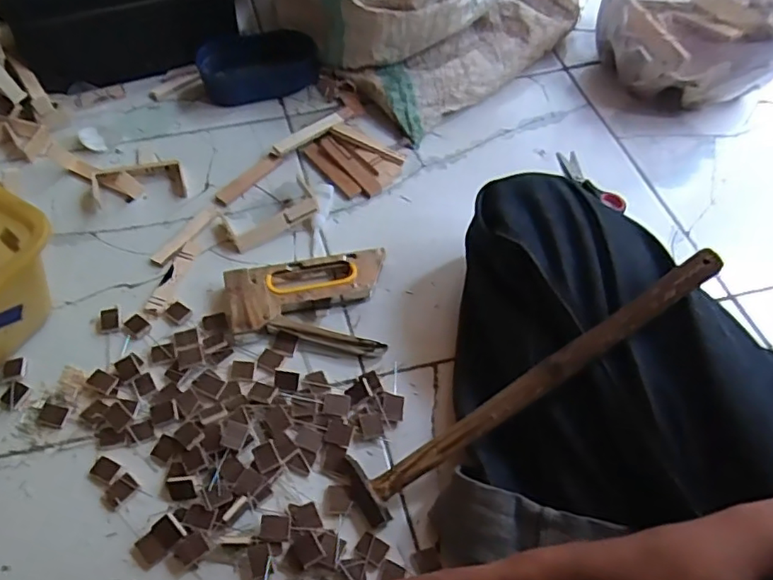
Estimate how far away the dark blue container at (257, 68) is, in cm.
76.6
